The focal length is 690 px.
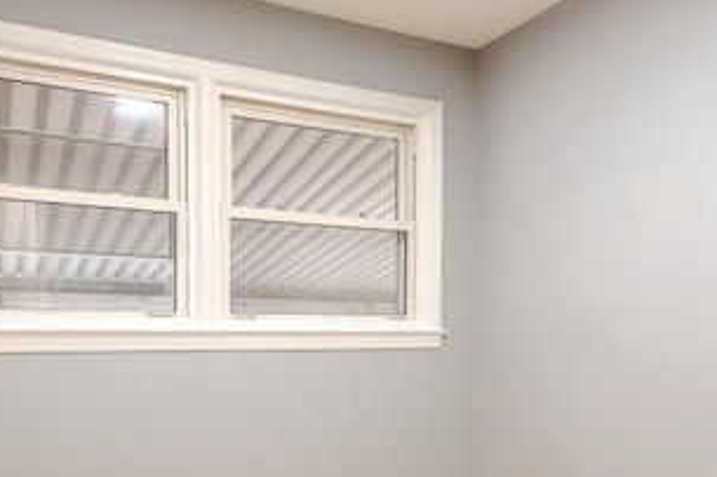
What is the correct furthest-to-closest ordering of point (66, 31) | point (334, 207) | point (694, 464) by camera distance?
point (334, 207) > point (66, 31) > point (694, 464)

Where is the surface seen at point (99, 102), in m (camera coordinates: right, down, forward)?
(-1.10, -0.58, 3.04)

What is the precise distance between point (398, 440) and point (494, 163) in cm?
151

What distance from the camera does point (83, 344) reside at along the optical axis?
2813 mm

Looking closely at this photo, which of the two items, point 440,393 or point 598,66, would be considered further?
point 440,393

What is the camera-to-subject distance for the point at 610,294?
282cm

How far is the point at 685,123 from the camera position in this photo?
8.27 feet

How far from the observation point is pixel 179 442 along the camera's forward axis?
2955mm

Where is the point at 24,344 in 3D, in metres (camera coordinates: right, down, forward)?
(-1.29, 0.41, 2.73)

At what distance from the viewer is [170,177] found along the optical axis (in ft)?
10.2

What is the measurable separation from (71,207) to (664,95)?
244 cm

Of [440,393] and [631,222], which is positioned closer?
[631,222]

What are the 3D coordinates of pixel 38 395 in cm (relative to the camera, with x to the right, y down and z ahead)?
(-124, 62, 275)

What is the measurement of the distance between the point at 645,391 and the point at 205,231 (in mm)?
1964

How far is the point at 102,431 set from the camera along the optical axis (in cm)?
283

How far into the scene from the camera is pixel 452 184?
144 inches

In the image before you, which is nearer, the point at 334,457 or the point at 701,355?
the point at 701,355

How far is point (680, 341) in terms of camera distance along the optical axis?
2.49 metres

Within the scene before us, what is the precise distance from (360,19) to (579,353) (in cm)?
190

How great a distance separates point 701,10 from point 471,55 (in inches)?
57.1

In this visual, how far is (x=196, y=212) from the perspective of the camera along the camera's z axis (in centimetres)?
309

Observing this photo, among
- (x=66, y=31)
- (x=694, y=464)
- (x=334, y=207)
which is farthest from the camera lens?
(x=334, y=207)

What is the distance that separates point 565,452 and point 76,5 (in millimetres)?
2815
